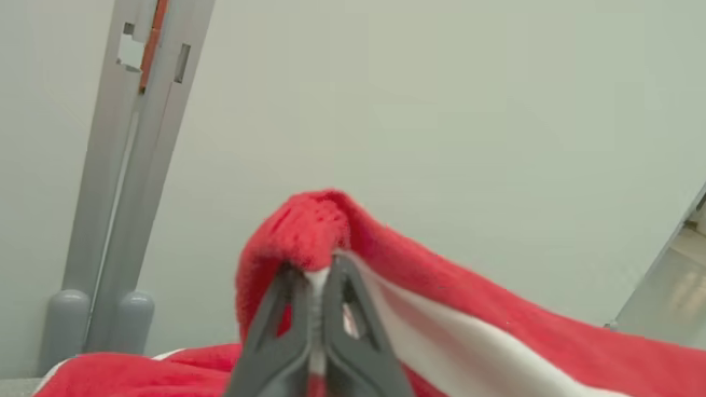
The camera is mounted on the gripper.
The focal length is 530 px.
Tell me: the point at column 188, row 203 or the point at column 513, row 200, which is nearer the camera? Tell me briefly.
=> the point at column 188, row 203
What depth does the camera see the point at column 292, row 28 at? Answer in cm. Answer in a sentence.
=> I'd estimate 50.7 centimetres.
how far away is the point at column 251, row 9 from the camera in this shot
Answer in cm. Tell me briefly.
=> Close to 48.1 centimetres.
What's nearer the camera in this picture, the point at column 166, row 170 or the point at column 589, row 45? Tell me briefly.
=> Should be the point at column 166, row 170.
